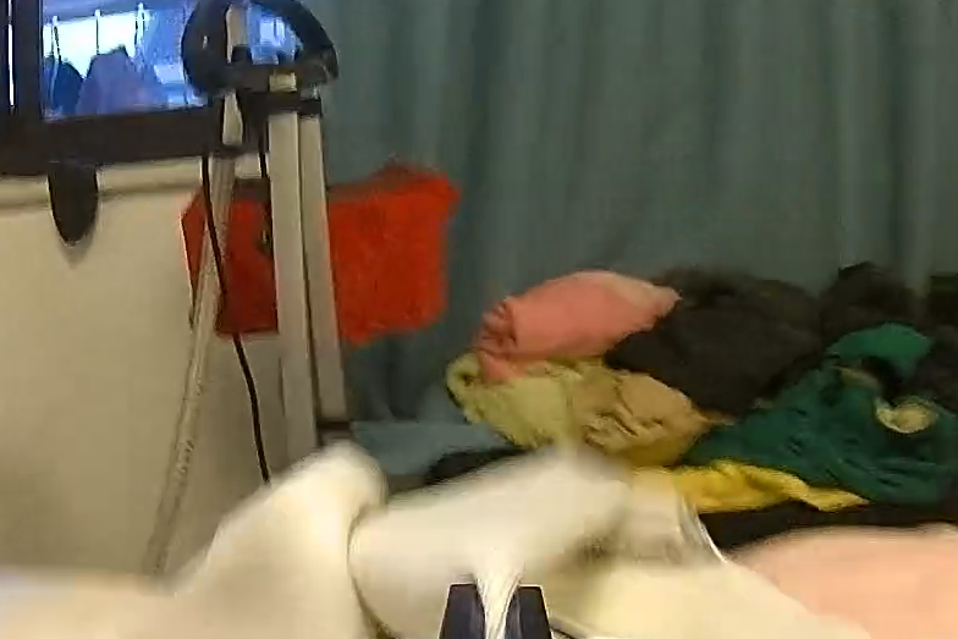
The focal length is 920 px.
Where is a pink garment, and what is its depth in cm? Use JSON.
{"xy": [571, 317], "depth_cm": 135.1}
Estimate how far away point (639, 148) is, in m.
1.53
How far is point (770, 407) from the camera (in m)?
1.18
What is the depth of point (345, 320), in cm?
118.3
